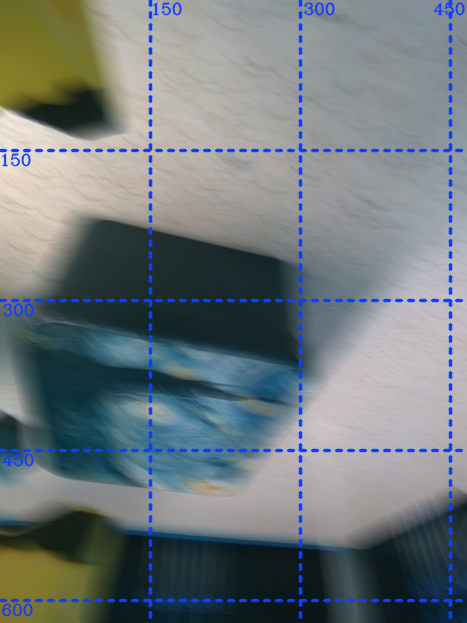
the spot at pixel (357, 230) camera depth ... 204 mm.
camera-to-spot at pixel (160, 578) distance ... 648 mm.
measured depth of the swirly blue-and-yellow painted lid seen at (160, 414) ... 199 mm.
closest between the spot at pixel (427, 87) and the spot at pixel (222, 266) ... The spot at pixel (427, 87).
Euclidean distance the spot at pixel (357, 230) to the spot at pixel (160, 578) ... 700 mm.
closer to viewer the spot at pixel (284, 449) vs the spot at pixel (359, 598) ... The spot at pixel (284, 449).
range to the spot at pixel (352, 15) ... 137 mm.
